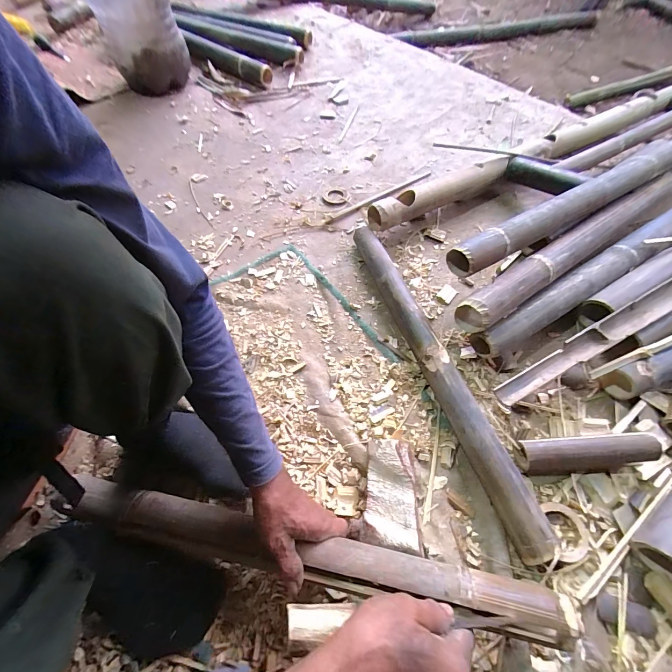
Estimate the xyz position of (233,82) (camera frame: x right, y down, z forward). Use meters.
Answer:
(-0.344, -0.847, 1.081)

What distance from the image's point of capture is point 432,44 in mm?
1724

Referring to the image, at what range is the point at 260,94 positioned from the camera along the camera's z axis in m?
1.07

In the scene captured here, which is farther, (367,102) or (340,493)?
(367,102)

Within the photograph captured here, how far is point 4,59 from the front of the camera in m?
0.14

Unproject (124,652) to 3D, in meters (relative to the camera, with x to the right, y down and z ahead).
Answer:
(-0.263, 0.396, 0.397)

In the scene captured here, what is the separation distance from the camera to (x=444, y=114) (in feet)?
3.35

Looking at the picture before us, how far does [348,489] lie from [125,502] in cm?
30.7

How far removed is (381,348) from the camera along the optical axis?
616 mm

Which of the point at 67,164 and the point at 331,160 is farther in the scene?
the point at 331,160

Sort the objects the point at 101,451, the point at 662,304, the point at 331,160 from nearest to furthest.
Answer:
the point at 101,451
the point at 662,304
the point at 331,160

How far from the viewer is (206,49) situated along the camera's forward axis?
1096 mm

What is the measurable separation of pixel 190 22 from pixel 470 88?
106.9cm

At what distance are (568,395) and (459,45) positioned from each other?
6.045 ft

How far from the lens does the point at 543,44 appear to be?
5.373 ft

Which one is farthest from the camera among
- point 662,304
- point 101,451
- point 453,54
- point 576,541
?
point 453,54

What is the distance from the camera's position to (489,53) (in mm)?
1570

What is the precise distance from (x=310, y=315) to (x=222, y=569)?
43.7cm

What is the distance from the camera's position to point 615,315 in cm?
56.6

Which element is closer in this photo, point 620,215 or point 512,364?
point 512,364

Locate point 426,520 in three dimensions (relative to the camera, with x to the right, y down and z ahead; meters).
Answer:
(0.133, 0.271, 0.467)

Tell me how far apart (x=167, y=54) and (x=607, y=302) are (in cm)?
131.4

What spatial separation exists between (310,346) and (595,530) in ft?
1.71
